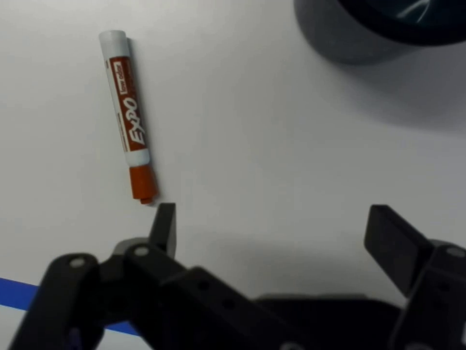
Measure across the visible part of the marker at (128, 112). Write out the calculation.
Real size: about 12.2 cm
Edge pixels: (112, 30), (147, 204)
Apparent size = sqrt((147 - 112)^2 + (204 - 30)^2) = 177 px
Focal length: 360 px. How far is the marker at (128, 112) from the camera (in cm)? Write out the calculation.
Distance = focal length * real size / apparent size = 360 * 12.2 / 177 = 24.8 cm
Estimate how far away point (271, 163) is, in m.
0.256
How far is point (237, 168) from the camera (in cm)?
25.8
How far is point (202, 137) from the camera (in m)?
0.257
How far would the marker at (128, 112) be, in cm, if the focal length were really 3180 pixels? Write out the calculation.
Distance = focal length * real size / apparent size = 3180 * 12.2 / 177 = 219.2 cm
